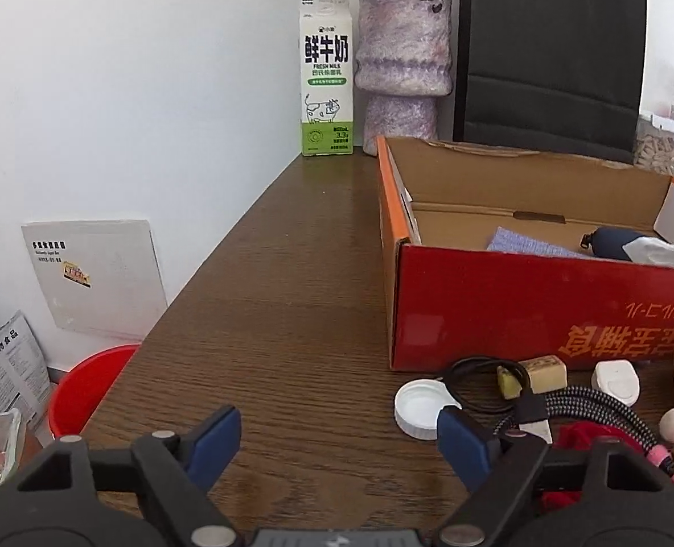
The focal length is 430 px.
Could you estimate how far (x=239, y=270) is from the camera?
0.995ft

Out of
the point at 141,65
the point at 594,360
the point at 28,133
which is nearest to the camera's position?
the point at 594,360

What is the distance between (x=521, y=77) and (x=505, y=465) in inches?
21.18

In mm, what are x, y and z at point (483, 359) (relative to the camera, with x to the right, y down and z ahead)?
(70, 40, 192)

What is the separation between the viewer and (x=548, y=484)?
0.080m

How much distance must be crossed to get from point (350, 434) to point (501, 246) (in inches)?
8.24

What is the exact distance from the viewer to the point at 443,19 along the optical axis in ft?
1.534

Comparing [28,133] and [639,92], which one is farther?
[28,133]

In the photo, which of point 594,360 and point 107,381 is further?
point 107,381

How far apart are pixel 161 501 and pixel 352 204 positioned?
0.371 m

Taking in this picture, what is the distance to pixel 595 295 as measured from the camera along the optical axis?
0.564 feet

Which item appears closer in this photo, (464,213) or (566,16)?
(464,213)

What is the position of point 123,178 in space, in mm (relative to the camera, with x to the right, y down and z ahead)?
(-427, -198, 767)

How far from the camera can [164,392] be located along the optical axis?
0.196m

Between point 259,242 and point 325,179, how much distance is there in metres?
0.176

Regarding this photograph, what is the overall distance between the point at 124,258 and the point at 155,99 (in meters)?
0.362

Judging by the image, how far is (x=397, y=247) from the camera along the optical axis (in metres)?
0.173

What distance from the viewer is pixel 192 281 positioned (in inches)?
11.45

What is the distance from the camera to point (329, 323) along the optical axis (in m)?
0.245

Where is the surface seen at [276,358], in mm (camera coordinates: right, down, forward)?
(-32, 45, 220)

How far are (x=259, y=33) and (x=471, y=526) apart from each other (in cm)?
71.0

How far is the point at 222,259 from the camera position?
31.8cm

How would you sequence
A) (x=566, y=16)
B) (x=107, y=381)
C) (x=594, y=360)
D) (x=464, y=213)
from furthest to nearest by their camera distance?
(x=107, y=381), (x=566, y=16), (x=464, y=213), (x=594, y=360)
